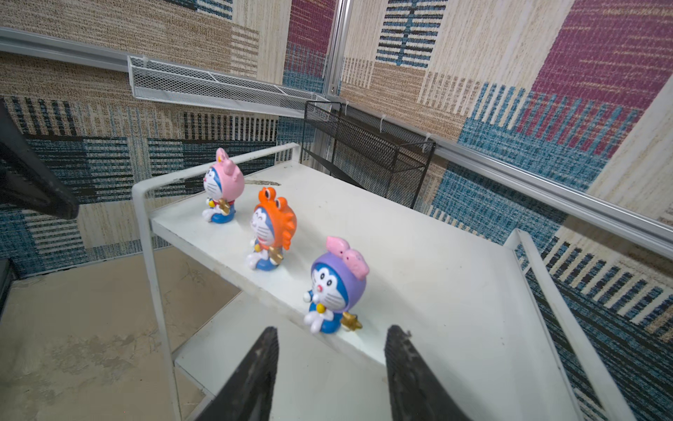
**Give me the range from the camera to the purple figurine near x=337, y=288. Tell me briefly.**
11.2cm or so.

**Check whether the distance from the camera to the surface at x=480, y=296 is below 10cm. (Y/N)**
N

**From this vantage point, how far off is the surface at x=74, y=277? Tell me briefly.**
It's roughly 48.7cm from the lens.

